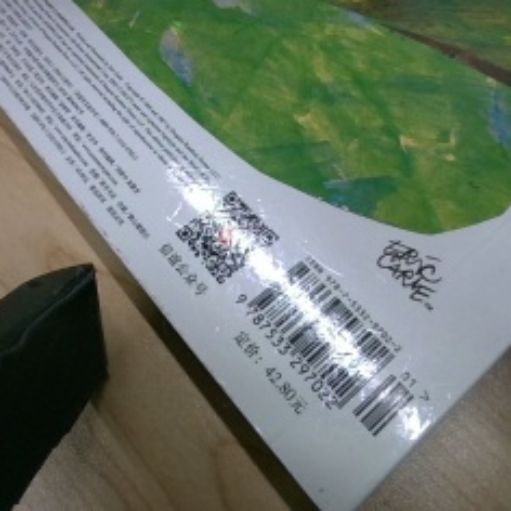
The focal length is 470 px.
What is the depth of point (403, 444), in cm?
7.5
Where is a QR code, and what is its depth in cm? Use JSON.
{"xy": [228, 232], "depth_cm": 8.7}
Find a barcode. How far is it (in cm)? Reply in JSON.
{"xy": [386, 399], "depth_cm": 7.3}
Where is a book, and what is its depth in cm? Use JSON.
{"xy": [351, 163], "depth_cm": 9.1}
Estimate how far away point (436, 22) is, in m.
0.116
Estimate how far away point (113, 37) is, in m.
0.119
